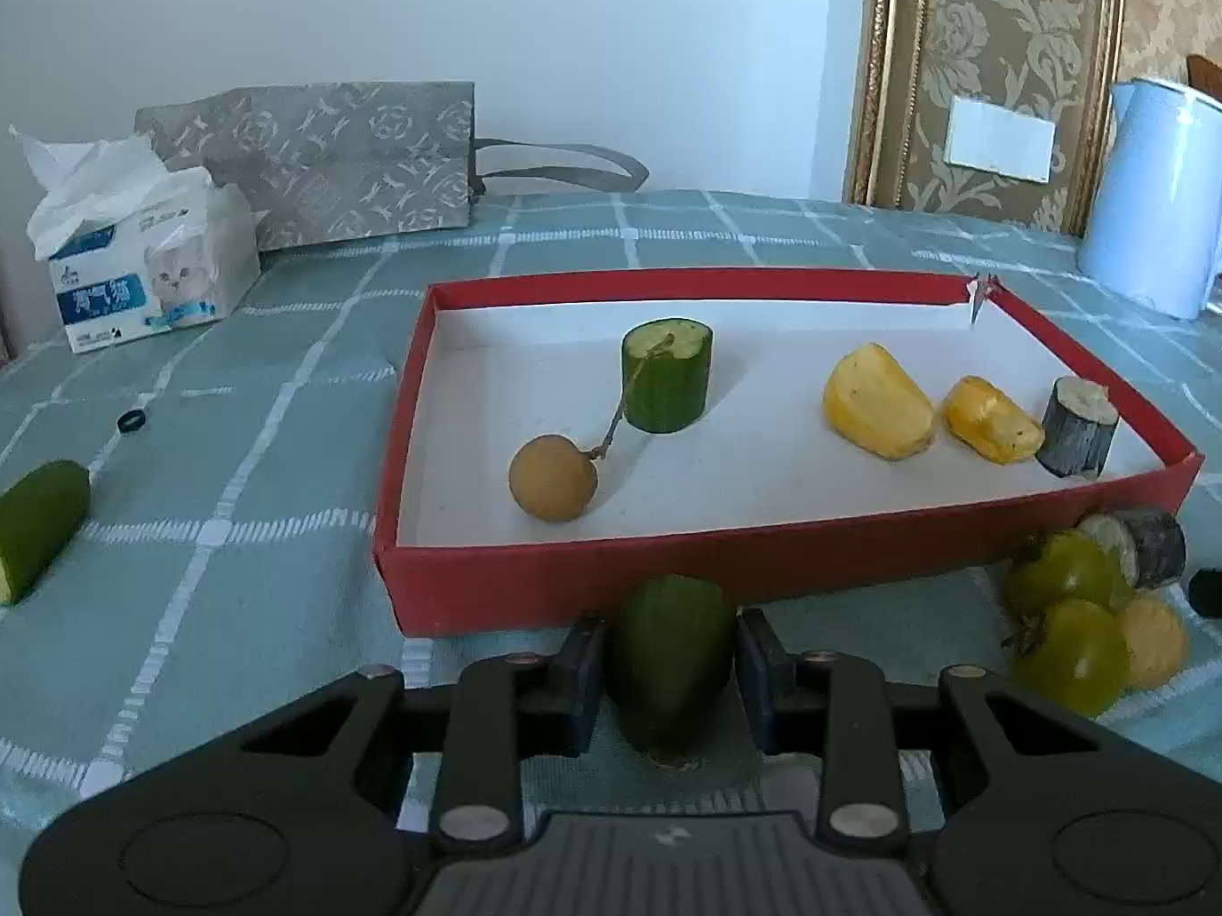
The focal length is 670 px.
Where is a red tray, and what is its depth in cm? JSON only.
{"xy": [794, 566], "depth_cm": 18.5}
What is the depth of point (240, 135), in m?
0.380
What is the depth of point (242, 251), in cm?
37.0
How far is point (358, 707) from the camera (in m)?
0.080
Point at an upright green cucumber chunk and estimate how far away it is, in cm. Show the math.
Pixel: (666, 377)
Edges: (666, 434), (667, 318)
Size in pixels = √((667 − 666)² + (434 − 318)²) = 116 px
Real size ≈ 4.5 cm
Depth = focal length × real size ÷ size in pixels = 670 × 4.5 ÷ 116 = 26.0 cm
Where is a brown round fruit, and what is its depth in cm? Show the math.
Pixel: (554, 477)
Edges: (515, 456), (589, 503)
Size in pixels = √((589 − 515)² + (503 − 456)²) = 88 px
Real size ≈ 2.8 cm
Depth = focal length × real size ÷ size in pixels = 670 × 2.8 ÷ 88 = 21.3 cm
